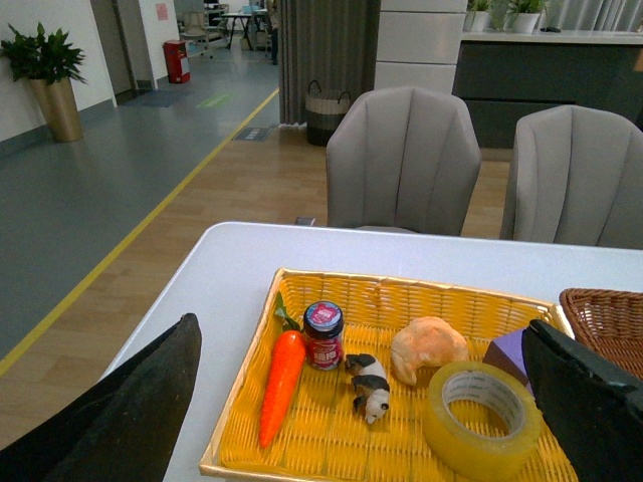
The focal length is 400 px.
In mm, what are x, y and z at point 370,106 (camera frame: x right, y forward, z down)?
(131, 1052, -366)

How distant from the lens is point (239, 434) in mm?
390

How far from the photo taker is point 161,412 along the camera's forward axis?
0.264ft

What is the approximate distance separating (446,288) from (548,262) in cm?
31.7

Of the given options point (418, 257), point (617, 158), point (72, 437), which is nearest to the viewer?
point (72, 437)

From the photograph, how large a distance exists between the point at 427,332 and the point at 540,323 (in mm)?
406

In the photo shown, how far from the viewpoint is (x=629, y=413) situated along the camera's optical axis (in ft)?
0.226

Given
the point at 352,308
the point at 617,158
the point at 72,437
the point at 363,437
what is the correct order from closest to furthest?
the point at 72,437
the point at 363,437
the point at 352,308
the point at 617,158

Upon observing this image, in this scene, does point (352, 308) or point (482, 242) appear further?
point (482, 242)

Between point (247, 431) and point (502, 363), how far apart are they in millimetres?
289

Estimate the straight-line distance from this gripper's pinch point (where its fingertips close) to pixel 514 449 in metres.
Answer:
0.355

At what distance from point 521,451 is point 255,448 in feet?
0.835

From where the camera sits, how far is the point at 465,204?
3.460 ft

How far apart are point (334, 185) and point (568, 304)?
2.304 ft

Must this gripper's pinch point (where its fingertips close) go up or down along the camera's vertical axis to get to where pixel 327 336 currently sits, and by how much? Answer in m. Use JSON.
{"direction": "down", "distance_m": 0.081}

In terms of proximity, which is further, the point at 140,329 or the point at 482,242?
the point at 482,242

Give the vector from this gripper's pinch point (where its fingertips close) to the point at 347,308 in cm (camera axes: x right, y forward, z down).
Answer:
(2.8, 46.0, 6.6)

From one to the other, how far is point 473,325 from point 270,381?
0.286 metres

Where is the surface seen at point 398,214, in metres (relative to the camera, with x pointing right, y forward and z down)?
(0.225, 1.159, -0.092)

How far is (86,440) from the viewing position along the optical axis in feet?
0.200

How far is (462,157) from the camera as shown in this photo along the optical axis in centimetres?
100.2

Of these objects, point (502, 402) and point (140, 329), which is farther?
point (140, 329)

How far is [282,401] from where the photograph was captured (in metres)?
0.438

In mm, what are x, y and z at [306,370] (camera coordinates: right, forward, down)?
(-17, 497, 154)

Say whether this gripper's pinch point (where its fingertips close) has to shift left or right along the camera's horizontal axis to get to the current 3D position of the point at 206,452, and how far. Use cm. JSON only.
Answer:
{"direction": "left", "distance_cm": 10.7}

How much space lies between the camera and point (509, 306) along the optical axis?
21.18 inches

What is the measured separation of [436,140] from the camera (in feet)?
3.392
